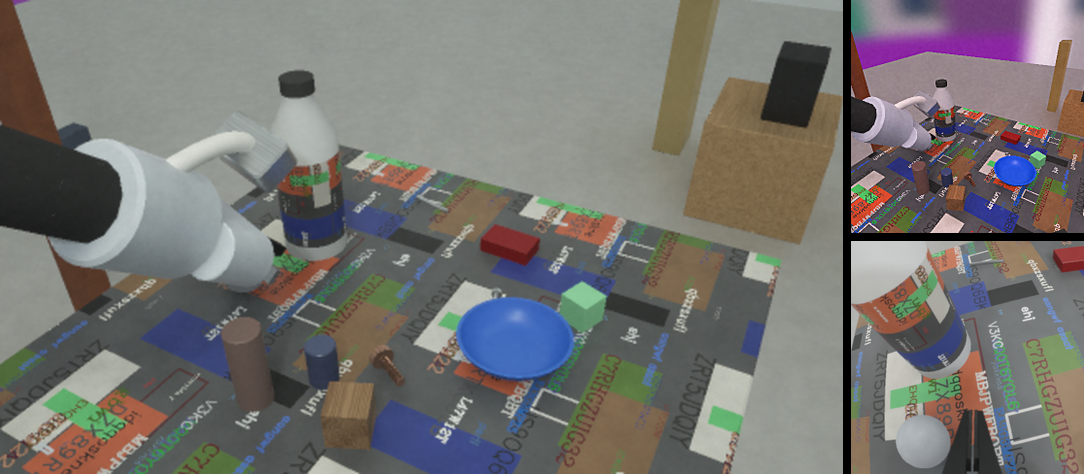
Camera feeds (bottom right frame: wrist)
Q: From the camera's point of view, which is nearer: the surface at (x=939, y=368) or the bottle at (x=901, y=300)?
A. the surface at (x=939, y=368)
B. the bottle at (x=901, y=300)
A: B.
Q: Which lies at a shorter distance from the camera: the ball at (x=923, y=441) or the block at (x=1075, y=258)?
A. the ball
B. the block
A: A.
Q: Tell me how far into the scene the surface at (x=1076, y=323) sits, measured from the camera.
A. 33.7cm
B. 17.6cm
A: B.
Q: Find the distance between the block at (x=1075, y=258) and the bottle at (x=901, y=300).
A. 13.9cm
B. 19.8cm
A: B.
Q: Is the surface at (x=1082, y=368) or is the surface at (x=889, y=260) the farther one from the camera?
A. the surface at (x=889, y=260)
B. the surface at (x=1082, y=368)
A: B.
Q: If you stretched a string from the surface at (x=889, y=260) straight to the ball at (x=923, y=441), how long would it be?
A. 6.8cm
B. 10.6cm
A: B.
Q: Report the point-to-point distance between the surface at (x=939, y=368) and the surface at (x=1076, y=323).
A. 112.3cm
B. 26.9cm
C. 13.1cm
D. 54.9cm
A: C.
Q: How far off is the surface at (x=1001, y=460) from whoever took this picture?
A. 14.0cm
B. 2.6cm
C. 4.6cm
D. 8.0cm
A: A.
